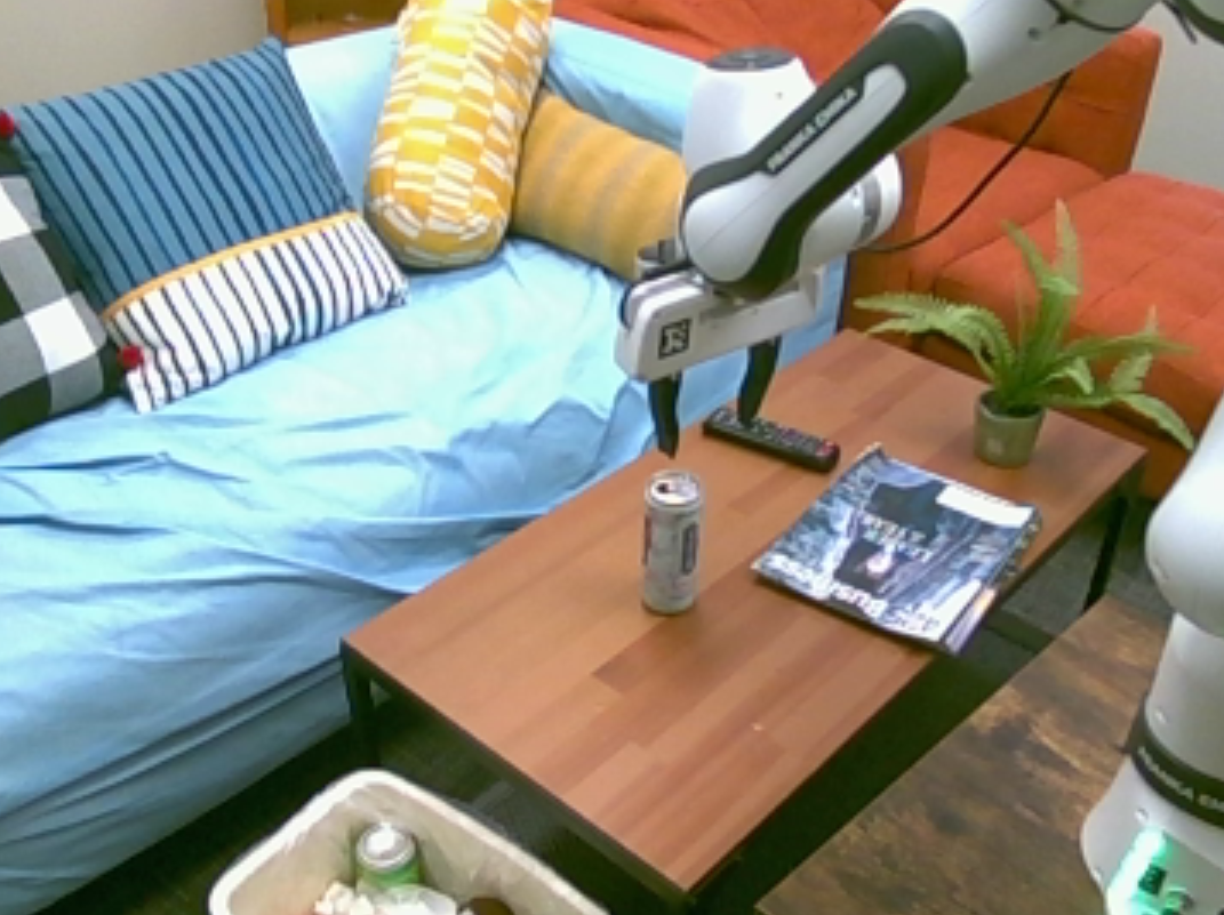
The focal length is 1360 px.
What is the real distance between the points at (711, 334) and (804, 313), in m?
0.103
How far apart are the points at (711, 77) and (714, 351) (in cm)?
23.4
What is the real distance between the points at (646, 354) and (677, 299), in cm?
5.0
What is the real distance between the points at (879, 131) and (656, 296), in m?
0.284
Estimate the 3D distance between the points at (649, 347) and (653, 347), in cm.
0.4
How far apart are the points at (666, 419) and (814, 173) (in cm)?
34.1
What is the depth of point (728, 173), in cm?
91.3
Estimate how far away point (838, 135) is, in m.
0.848
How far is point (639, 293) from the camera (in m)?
1.070
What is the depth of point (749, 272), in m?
0.926
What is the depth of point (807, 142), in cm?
86.2
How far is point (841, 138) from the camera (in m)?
0.847
